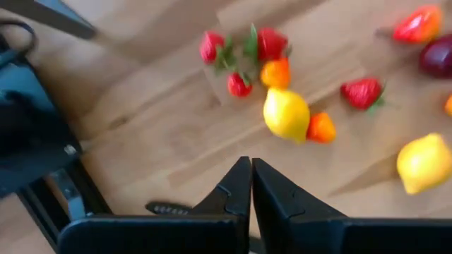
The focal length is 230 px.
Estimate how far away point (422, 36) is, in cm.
21.3
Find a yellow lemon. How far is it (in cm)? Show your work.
Pixel: (424, 159)
Edges: (415, 139), (434, 186)
Apparent span = sqrt((434 - 415)**2 + (186 - 139)**2) = 51 px
Real span ~ 4.7 cm
Depth = focal length * real span / apparent span = 230 * 4.7 / 51 = 21.2 cm
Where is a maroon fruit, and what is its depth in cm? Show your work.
Pixel: (435, 59)
Edges: (435, 40), (435, 76)
Apparent span = 76 - 40 = 36 px
Real span ~ 3.4 cm
Depth = focal length * real span / apparent span = 230 * 3.4 / 36 = 21.7 cm
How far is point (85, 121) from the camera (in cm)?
26.3
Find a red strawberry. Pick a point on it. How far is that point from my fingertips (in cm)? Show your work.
Where the fingertips would meet: at (248, 168), depth ~ 11.0 cm
Red strawberry: at (361, 91), depth ~ 21.9 cm
Forward = object depth - fingertip depth = 21.9 - 11.0 = 10.9 cm
Right of the fingertips ~ 12.0 cm
Down from the fingertips ~ -5.5 cm
Total distance = sqrt(forward**2 + right**2 + down**2) = sqrt(10.9**2 + 12.0**2 + (-5.5)**2) = 17.1 cm
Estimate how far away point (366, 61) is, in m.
0.239
